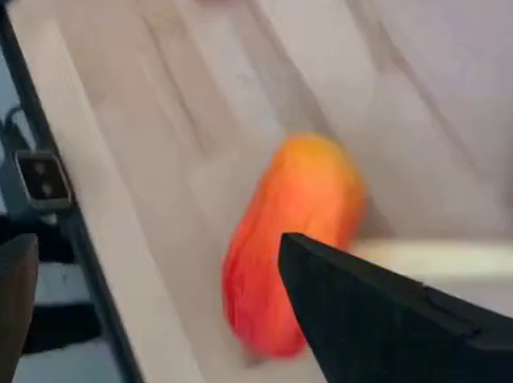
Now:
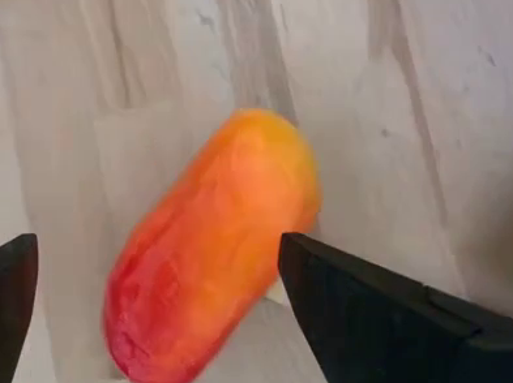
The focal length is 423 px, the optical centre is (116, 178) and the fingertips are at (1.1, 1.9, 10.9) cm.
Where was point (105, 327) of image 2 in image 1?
[227, 316]
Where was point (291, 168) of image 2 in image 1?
[331, 171]
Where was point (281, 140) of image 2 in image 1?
[318, 154]
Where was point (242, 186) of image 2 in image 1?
[296, 193]
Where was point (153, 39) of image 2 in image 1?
[212, 104]
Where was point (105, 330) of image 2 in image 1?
[228, 318]
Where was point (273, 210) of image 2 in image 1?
[324, 203]
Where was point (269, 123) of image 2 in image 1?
[307, 143]
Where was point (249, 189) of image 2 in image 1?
[303, 193]
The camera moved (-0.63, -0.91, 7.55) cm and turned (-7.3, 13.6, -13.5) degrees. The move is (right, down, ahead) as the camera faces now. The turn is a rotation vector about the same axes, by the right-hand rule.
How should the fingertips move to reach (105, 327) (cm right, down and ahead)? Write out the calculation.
Match in image 1: (227, 316)
Lens distortion: small
Corrected for the turn = (227, 316) rotated by (7.3, -13.6, 13.5) degrees = (96, 265)
Parallax in y = 265 − 327 = -62 px
Pixels from centre = 265 − 178 = 87 px
Depth = (focal length × move down − pixels from centre × move ahead) / parallax = (423 × (-0.91) − 87 × 7.55) / (-62) = (-384.93 − 656.85) / (-62) = -1041.78 / (-62) = 16.8 cm
Right of the camera = (x − centre x) × depth / focal length = (105 − 116) × 16.8 / 423 = -0.4 cm
Down from the camera = (y − centre y) × depth / focal length = (327 − 178) × 16.8 / 423 = 5.9 cm
From the fingertips = (right, down, depth) − fingertips = (-0.4, 5.9, 16.8) − (1.1, 1.9, 10.9) = (-1.5, 4.0, 5.9) cm
Would the fingertips close on that exact spot? no
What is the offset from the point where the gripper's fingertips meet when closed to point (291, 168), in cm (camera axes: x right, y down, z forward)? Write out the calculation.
Match in image 1: (331, 171)
Lens distortion: small
Corrected for the turn = (331, 171) rotated by (7.3, -13.6, 13.5) degrees = (220, 155)
Parallax in x = 220 − 291 = -71 px
Pixels from centre = 220 − 116 = 104 px
Depth = (focal length × move right − pixels from centre × move ahead) / parallax = (423 × (-0.63) − 104 × 7.55) / (-71) = (-266.49 − 785.2) / (-71) = -1051.69 / (-71) = 14.8 cm
Right of the camera = (x − centre x) × depth / focal length = (291 − 116) × 14.8 / 423 = 6.1 cm
Down from the camera = (y − centre y) × depth / focal length = (168 − 178) × 14.8 / 423 = -0.3 cm
From the fingertips = (right, down, depth) − fingertips = (6.1, -0.3, 14.8) − (1.1, 1.9, 10.9) = (5.0, -2.2, 3.9) cm
Would the fingertips close on that exact spot? no
